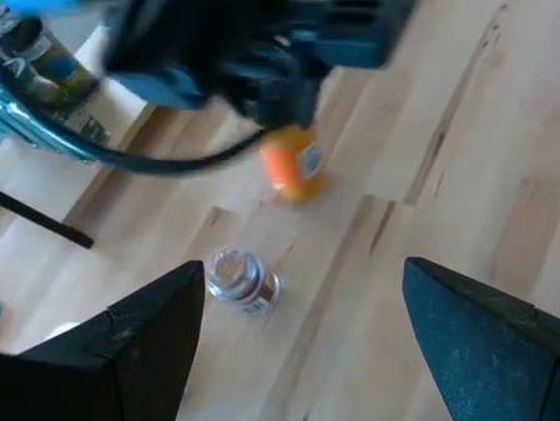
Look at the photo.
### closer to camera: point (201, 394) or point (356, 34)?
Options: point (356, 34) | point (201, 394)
point (356, 34)

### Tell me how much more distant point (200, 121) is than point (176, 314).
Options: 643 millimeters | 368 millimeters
368 millimeters

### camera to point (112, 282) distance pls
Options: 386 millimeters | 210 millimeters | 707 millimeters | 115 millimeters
386 millimeters

